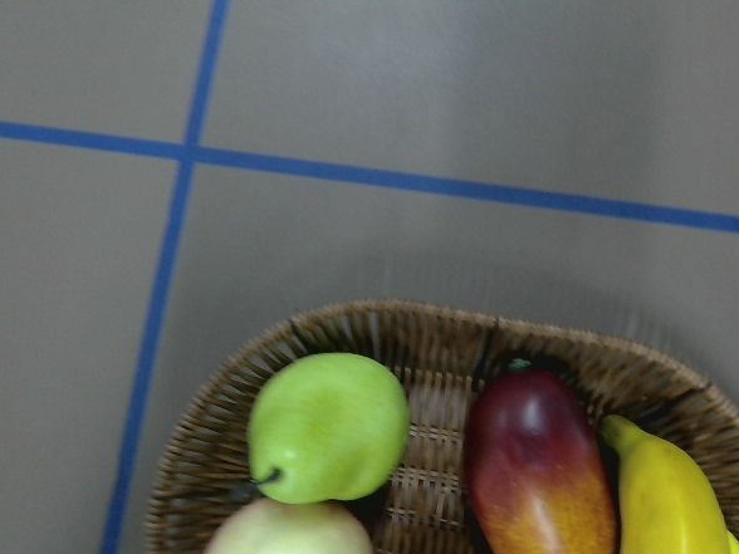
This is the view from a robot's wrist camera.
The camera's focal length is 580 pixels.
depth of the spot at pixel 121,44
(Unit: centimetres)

It's 33.4 centimetres away.

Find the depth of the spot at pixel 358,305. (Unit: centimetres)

That's 26.9 centimetres.

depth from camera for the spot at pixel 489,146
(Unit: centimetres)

31.2 centimetres or so.

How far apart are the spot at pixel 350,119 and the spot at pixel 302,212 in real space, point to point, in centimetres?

Around 5.8 centimetres, point to point.

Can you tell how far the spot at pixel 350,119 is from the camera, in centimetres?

Depth: 32.0 centimetres.

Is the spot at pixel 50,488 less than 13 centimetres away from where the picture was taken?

no

